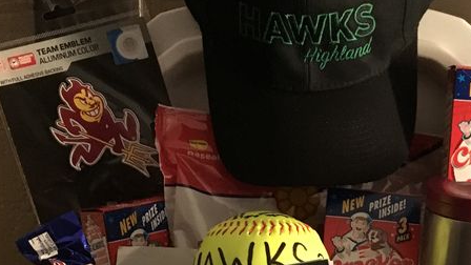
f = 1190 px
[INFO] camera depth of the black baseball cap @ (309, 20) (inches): 37.6
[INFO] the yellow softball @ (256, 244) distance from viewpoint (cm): 85.9
